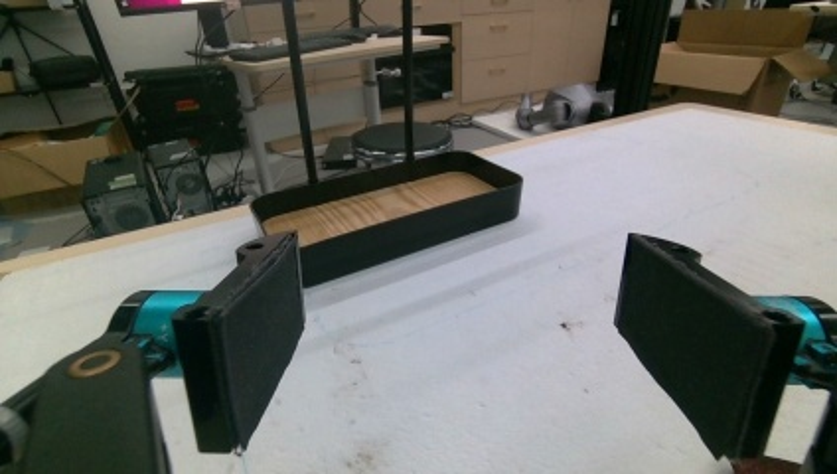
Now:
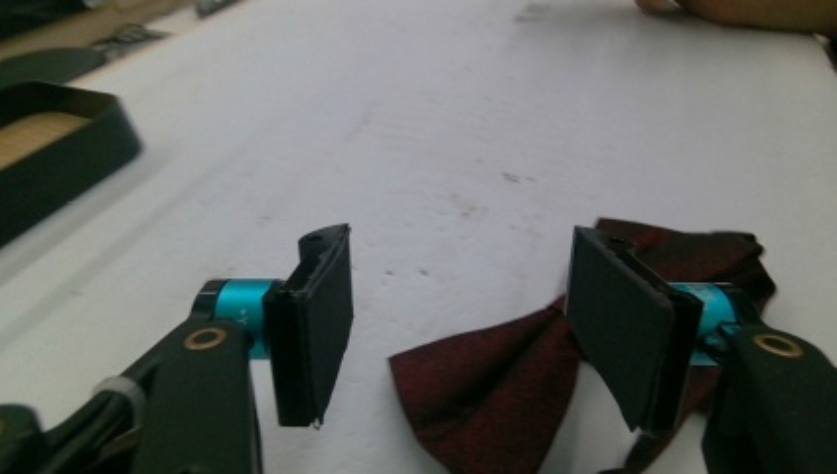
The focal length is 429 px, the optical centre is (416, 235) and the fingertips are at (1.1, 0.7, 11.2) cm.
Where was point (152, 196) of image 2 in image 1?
[521, 251]
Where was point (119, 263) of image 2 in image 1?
[499, 286]
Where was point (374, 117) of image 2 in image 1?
[717, 253]
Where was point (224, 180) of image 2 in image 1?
[577, 257]
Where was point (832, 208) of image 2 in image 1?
out of view
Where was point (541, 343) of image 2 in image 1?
out of view
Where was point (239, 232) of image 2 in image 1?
[588, 298]
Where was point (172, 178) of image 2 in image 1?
[536, 243]
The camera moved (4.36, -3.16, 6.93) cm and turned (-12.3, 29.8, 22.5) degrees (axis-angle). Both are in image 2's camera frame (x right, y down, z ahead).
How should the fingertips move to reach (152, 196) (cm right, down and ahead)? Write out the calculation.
Same point in image 1: (521, 251)
Lens distortion: small
Corrected for the turn = (521, 251) rotated by (12.3, -29.8, -22.5) degrees = (276, 160)
Parallax in x = 276 - 152 = 124 px
Pixels from centre = 276 - 416 = -140 px
Depth = (focal length × move right - pixels from centre × move ahead) / parallax = (429 × 4.36 - (-140) × 6.93) / 124 = (1870.44 - (-970.2)) / 124 = 2840.64 / 124 = 22.9 cm
Right of the camera = (x - centre x) × depth / focal length = (152 - 416) × 22.9 / 429 = -14.1 cm
Down from the camera = (y - centre y) × depth / focal length = (196 - 235) × 22.9 / 429 = -2.1 cm
From the fingertips = (right, down, depth) - fingertips = (-14.1, -2.1, 22.9) - (1.1, 0.7, 11.2) = (-15.2, -2.8, 11.7) cm
Would the fingertips close on that exact spot? no
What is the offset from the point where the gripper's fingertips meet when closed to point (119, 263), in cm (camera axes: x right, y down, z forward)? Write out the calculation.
Same point in image 1: (499, 286)
Lens distortion: small
Corrected for the turn = (499, 286) rotated by (12.3, -29.8, -22.5) degrees = (270, 203)
Parallax in x = 270 - 119 = 151 px
Pixels from centre = 270 - 416 = -146 px
Depth = (focal length × move right - pixels from centre × move ahead) / parallax = (429 × 4.36 - (-146) × 6.93) / 151 = (1870.44 - (-1011.78)) / 151 = 2882.22 / 151 = 19.1 cm
Right of the camera ≈ -13.4 cm
Down from the camera ≈ 1.3 cm
From the fingertips = (right, down, depth) - fingertips = (-13.4, 1.3, 19.1) - (1.1, 0.7, 11.2) = (-14.5, 0.6, 7.9) cm
Would the fingertips close on that exact spot? no
